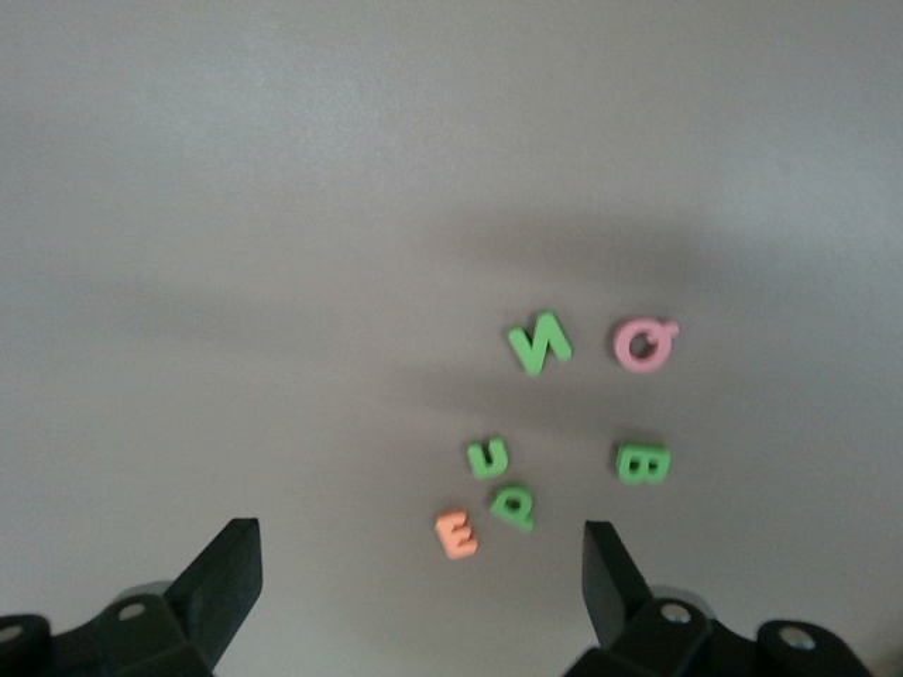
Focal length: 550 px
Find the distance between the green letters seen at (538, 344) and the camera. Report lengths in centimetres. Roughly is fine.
It's about 33 cm away.

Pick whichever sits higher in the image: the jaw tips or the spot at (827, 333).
The spot at (827, 333) is higher in the image.

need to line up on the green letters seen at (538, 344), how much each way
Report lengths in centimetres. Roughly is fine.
Roughly 6 cm right and 5 cm up.

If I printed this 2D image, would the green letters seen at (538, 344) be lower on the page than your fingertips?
No.

